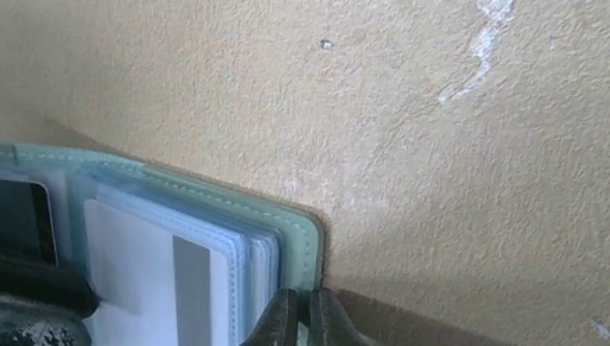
[INFO] distance camera to the spot at pixel (433, 310) (cm): 13
[INFO] the spot at pixel (241, 20) depth (cm): 14
[INFO] the spot at pixel (73, 283) camera range (cm): 18
[INFO] the spot at pixel (16, 151) range from camera (cm): 17
[INFO] the spot at pixel (170, 218) camera distance (cm): 15
